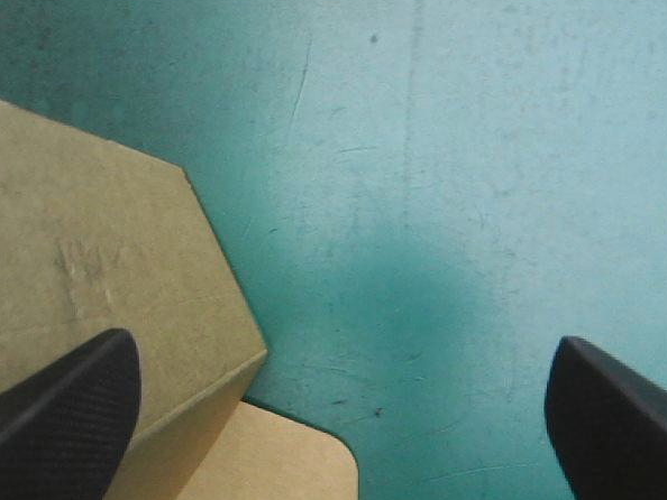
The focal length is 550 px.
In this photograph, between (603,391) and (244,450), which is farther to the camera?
(244,450)

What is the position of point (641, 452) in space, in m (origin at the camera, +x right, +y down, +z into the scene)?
(0.049, 0.032, 0.090)

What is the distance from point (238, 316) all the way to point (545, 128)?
168mm

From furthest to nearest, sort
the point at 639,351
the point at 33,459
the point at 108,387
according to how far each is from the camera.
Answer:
the point at 639,351, the point at 108,387, the point at 33,459

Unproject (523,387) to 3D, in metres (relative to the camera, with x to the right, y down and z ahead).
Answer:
(0.089, 0.064, 0.262)

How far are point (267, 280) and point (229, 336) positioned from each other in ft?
0.163

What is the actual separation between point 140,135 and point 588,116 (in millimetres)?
218

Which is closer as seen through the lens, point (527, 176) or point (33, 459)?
point (33, 459)

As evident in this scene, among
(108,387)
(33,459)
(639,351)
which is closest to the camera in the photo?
(33,459)

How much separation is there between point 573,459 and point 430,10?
8.61 inches

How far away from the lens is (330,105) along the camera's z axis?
0.271 m

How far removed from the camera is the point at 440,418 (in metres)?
0.267

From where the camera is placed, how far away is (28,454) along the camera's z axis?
0.084 m

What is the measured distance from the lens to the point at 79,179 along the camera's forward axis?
175 millimetres

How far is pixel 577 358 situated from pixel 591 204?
171 millimetres

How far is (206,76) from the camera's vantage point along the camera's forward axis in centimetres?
27.7

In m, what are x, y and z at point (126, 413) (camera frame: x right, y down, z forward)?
(-0.043, 0.034, 0.117)

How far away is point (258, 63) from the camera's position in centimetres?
27.4

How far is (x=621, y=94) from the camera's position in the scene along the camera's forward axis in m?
0.255

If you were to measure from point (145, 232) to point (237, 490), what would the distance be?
0.471 ft

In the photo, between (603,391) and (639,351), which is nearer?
(603,391)

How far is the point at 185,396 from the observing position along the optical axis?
17.2 cm

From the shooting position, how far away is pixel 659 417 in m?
0.087
